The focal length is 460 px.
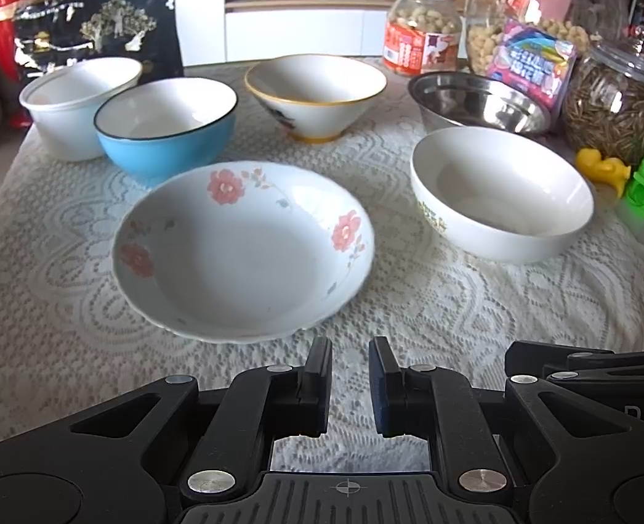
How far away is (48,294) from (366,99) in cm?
34.1

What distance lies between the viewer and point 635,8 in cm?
200.9

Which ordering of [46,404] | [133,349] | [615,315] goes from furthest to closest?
[615,315], [133,349], [46,404]

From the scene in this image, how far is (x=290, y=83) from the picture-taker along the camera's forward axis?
1.708 feet

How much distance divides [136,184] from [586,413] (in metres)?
0.438

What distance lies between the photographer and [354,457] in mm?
249

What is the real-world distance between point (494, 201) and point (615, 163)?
0.182 metres

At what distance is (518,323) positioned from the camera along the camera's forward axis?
0.318m

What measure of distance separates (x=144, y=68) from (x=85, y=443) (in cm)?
55.8

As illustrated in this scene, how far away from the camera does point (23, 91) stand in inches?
16.47

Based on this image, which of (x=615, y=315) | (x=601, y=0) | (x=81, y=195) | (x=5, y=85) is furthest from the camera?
(x=5, y=85)

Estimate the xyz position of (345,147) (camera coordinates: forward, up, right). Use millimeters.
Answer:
(492, 125, 25)

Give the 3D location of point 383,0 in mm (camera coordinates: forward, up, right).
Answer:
(1766, 1137, 257)

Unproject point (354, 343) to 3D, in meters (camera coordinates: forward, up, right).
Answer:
(0.308, -0.055, 0.022)

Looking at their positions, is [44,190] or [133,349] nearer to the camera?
[133,349]

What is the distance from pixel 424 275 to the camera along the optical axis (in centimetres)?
35.7

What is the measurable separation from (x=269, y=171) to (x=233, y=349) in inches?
6.41

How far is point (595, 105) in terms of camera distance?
0.455 metres

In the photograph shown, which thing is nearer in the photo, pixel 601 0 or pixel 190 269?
pixel 190 269

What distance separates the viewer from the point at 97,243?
0.365 metres

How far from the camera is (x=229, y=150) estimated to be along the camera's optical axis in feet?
1.568

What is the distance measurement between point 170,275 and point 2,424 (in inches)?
6.60

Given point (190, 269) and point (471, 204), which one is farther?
point (471, 204)
